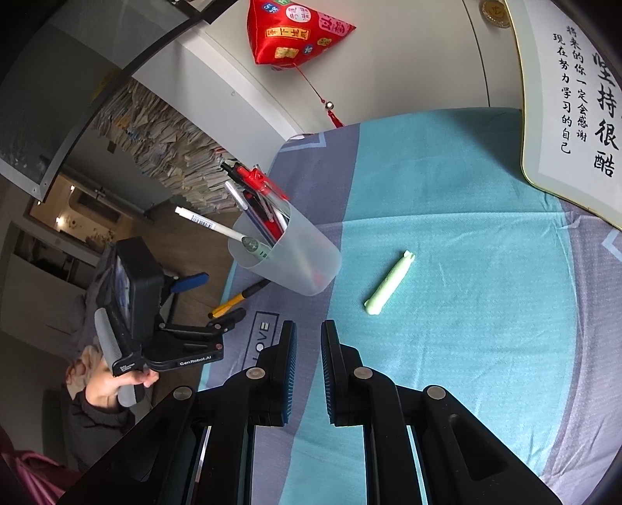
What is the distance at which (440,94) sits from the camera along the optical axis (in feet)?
1.217

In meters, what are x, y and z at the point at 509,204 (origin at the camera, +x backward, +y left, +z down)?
(-0.169, -0.197, -0.060)

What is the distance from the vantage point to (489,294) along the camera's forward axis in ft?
0.529

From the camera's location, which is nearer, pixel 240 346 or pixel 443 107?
pixel 240 346

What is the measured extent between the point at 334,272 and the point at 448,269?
116mm

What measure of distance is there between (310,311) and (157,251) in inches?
95.83

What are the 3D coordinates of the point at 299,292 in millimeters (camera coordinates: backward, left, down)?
(-258, 11, 29)

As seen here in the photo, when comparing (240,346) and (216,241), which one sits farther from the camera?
(216,241)

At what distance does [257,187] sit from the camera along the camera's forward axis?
0.175m

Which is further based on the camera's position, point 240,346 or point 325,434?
point 240,346

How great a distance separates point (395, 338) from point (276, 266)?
122 mm

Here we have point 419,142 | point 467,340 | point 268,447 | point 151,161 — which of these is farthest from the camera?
point 151,161

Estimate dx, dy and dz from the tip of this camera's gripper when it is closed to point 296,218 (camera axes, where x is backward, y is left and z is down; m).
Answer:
(-0.061, 0.012, -0.074)

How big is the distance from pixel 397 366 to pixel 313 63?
587 mm

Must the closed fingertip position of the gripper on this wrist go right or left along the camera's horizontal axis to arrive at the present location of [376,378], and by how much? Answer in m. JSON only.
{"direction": "right", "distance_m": 0.023}

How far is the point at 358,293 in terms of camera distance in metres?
0.233

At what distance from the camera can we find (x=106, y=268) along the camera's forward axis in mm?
1595

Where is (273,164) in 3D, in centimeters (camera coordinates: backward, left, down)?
(-40.9, 6.5, -18.6)

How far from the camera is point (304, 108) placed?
549mm

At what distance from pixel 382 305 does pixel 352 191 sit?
14.8 cm

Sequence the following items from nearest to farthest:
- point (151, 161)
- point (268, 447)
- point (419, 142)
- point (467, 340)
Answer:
point (467, 340), point (268, 447), point (419, 142), point (151, 161)

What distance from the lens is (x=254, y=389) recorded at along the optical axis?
7.2 centimetres

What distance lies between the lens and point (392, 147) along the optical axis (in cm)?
27.6

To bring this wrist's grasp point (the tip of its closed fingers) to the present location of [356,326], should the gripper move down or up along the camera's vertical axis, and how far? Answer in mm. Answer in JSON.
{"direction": "down", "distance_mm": 22}

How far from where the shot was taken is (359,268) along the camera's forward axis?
24.3 centimetres

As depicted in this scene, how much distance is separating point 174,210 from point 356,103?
2.307 metres

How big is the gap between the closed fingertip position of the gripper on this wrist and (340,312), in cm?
11.2
